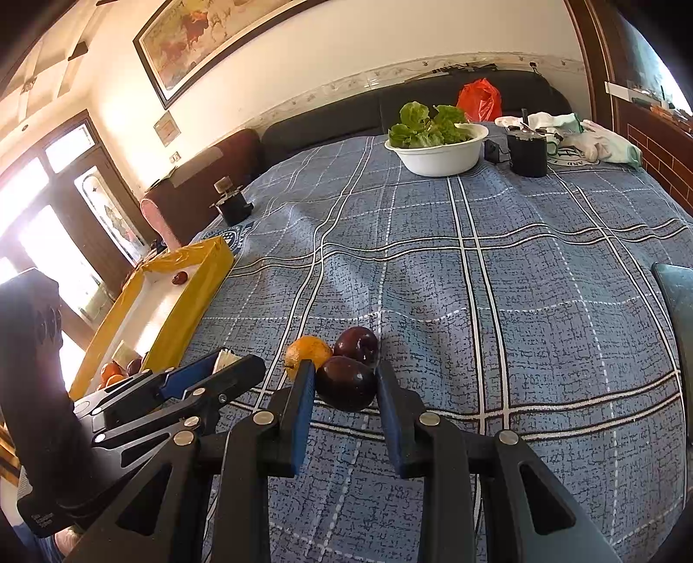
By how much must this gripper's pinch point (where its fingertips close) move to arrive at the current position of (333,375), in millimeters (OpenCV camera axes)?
(-5, -3, -15)

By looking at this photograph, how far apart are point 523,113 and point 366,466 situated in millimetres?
410

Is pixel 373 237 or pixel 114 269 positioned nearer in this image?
pixel 373 237

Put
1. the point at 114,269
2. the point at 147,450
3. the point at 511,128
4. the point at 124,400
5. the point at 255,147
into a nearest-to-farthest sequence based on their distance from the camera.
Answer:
the point at 147,450 → the point at 124,400 → the point at 511,128 → the point at 255,147 → the point at 114,269

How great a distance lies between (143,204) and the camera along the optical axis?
41.92 inches

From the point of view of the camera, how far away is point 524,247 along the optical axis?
0.182 m

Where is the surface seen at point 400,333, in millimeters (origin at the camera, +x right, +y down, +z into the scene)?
(39, 23, 175)

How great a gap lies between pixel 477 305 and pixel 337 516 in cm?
15.7

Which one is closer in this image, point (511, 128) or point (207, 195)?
point (511, 128)

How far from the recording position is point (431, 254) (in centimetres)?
21.7

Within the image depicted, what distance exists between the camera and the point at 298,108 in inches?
56.37

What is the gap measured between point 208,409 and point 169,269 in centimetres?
39.2

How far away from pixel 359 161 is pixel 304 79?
1412mm

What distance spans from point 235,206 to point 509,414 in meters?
0.515

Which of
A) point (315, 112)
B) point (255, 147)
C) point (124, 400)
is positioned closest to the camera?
point (124, 400)

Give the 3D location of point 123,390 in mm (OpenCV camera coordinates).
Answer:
(-149, 63, 127)

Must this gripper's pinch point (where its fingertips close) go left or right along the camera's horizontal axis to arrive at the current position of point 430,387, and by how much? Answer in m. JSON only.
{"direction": "right", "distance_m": 0.050}

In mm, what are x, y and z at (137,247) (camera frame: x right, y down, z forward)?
(-2497, -634, 2500)

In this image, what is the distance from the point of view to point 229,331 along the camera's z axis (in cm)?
25.0

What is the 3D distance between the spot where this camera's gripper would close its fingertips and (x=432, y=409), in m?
0.054

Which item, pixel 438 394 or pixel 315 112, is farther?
pixel 315 112

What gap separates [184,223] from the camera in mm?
1224

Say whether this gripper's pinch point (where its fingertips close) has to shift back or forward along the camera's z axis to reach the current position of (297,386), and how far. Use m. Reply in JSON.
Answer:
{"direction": "back", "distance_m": 0.031}

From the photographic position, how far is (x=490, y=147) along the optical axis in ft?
0.942

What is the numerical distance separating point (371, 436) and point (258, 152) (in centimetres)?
197.2

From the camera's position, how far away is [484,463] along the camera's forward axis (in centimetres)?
6.0

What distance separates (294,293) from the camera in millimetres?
247
